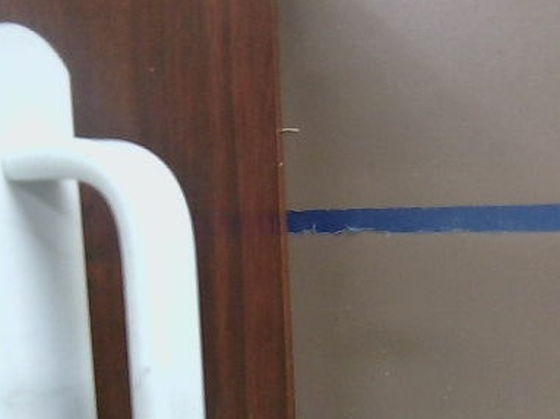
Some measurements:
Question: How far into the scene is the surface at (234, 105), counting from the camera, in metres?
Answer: Approximately 0.230 metres

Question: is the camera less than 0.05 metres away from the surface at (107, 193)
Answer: No

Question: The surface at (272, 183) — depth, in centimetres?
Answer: Approximately 26.3 centimetres

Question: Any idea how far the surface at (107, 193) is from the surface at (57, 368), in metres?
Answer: Approximately 0.041 metres

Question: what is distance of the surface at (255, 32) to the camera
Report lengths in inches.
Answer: Approximately 9.8 inches

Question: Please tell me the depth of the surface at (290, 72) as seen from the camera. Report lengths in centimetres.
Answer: Approximately 27.7 centimetres

